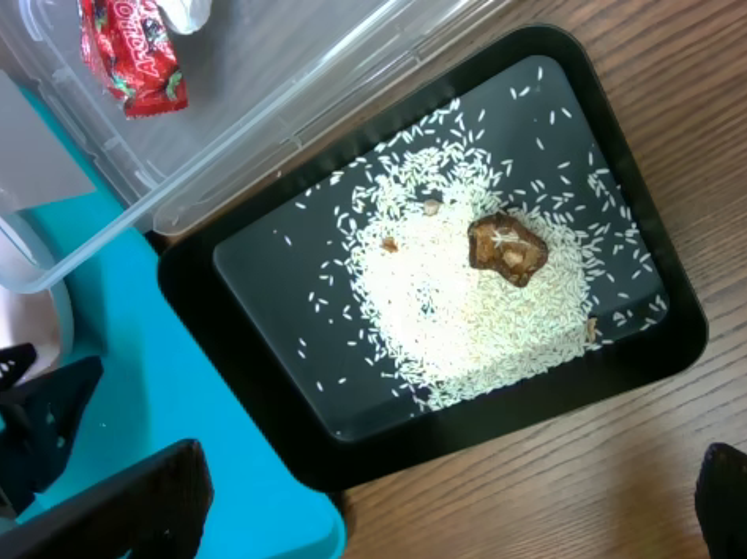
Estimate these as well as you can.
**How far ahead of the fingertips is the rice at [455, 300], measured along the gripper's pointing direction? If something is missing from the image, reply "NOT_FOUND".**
about 8.2 inches

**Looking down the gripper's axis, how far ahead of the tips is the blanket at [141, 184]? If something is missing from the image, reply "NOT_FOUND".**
NOT_FOUND

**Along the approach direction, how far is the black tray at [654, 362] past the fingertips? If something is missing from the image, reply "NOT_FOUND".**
about 6.7 inches

